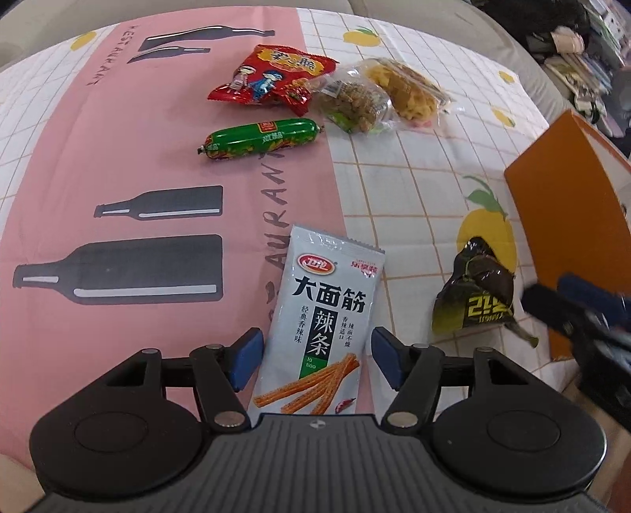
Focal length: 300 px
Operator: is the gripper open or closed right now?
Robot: it's open, with a wide gap between the two fingertips.
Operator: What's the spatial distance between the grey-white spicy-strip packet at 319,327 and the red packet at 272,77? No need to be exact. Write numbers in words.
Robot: two hundred one millimetres
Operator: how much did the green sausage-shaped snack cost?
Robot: i can't tell its price from the photo.
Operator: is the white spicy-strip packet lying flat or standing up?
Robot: lying flat
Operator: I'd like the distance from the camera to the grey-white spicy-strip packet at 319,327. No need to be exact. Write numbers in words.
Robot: one hundred sixty millimetres
